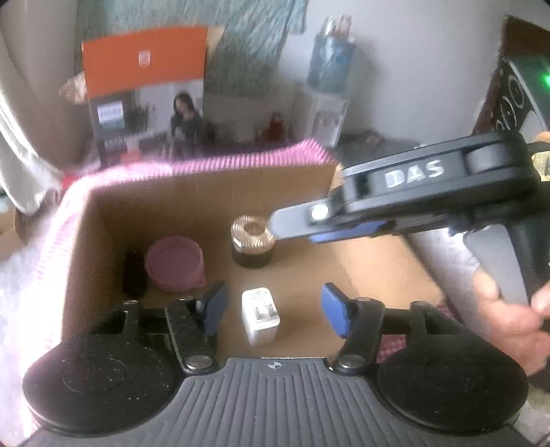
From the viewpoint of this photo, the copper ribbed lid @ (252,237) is 11.9 inches away.
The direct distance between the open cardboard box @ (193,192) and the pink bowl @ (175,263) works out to 3.3 inches.
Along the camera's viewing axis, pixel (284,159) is 20.0 inches out.
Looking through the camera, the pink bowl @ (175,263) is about 11.2 inches away.
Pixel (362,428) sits 1.5 inches from the camera.
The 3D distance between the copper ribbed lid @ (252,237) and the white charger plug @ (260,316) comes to 4.1 inches.
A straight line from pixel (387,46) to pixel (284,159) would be 62.9 inches long.
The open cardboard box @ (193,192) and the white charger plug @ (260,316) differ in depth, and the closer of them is the white charger plug.
